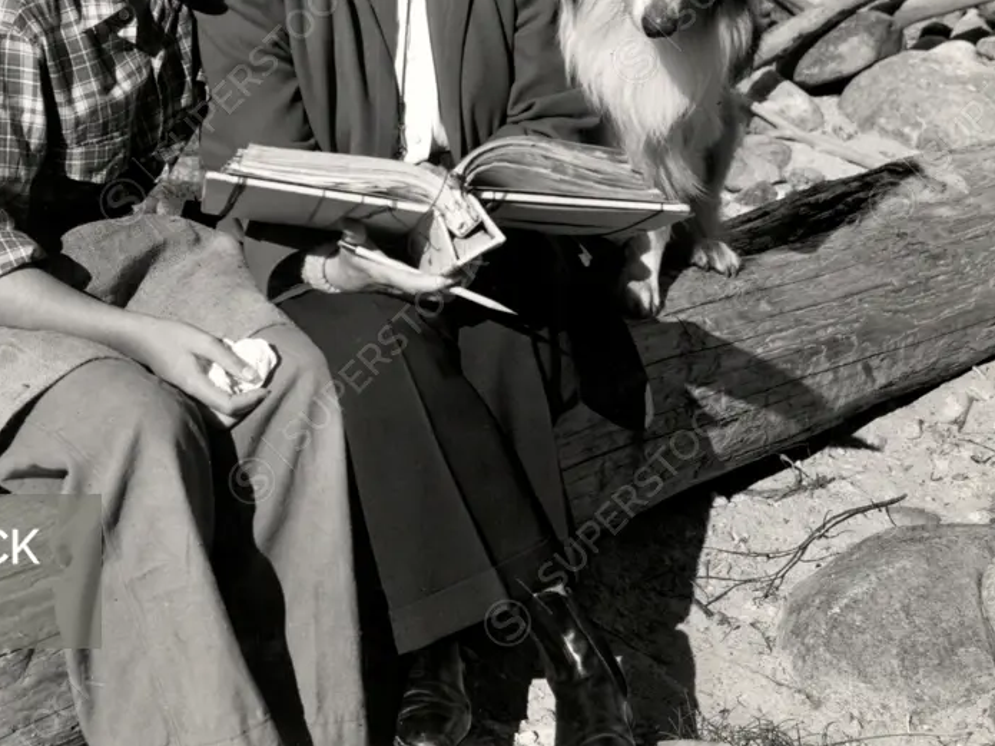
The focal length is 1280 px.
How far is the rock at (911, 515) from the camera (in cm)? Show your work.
Edge pixels: (887, 514), (939, 514)
Real size ≈ 14.1 cm
Size in the image = 939 − 887 = 52 px
Distance from the camera = focal length × real size / size in the image = 1280 × 14.1 / 52 = 347.1 cm
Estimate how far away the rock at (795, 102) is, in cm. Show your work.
Edge pixels: (771, 91), (824, 126)
Real size ≈ 28.6 cm
Size in the image = √((824 − 771)² + (126 − 91)²) = 64 px
Distance from the camera = focal length × real size / size in the image = 1280 × 28.6 / 64 = 572.0 cm
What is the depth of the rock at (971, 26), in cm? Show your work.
Edge pixels: (950, 38), (985, 17)
Real size ≈ 19.7 cm
Size in the image = √((985 − 950)² + (38 − 17)²) = 41 px
Distance from the camera = focal length × real size / size in the image = 1280 × 19.7 / 41 = 615.0 cm
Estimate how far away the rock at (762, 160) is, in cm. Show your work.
Edge pixels: (731, 164), (789, 164)
Real size ≈ 24.4 cm
Size in the image = 789 − 731 = 58 px
Distance from the camera = focal length × real size / size in the image = 1280 × 24.4 / 58 = 538.5 cm
